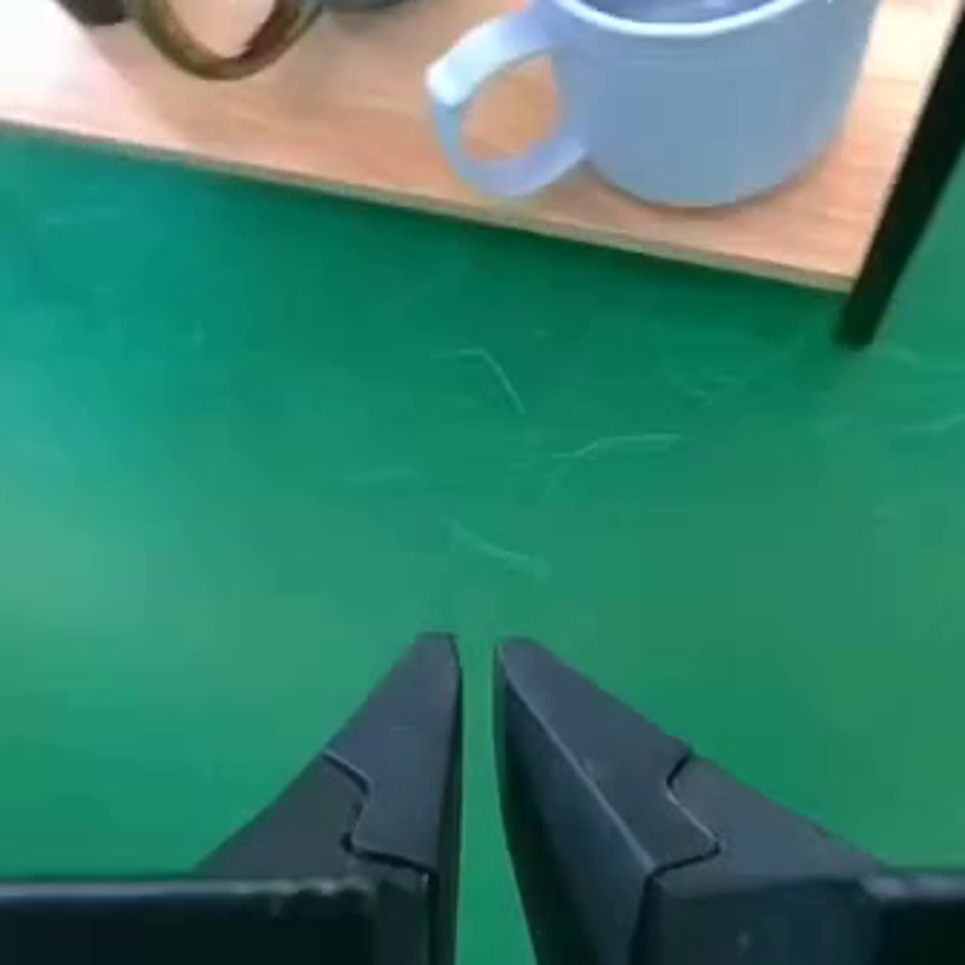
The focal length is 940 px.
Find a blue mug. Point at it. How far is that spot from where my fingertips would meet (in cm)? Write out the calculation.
Where the fingertips would meet: at (503, 677), depth ≈ 10.9 cm
Blue mug: at (705, 99), depth ≈ 21.8 cm
Forward = object depth - fingertip depth = 21.8 - 10.9 = 10.9 cm
Right of the fingertips ≈ 5.8 cm
Down from the fingertips ≈ -11.6 cm
Straight-line distance = √(forward² + right² + down²) = √(10.9² + 5.8² + (-11.6)²) = 16.9 cm
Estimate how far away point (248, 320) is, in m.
0.377
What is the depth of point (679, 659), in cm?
30.1
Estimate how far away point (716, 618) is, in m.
0.300
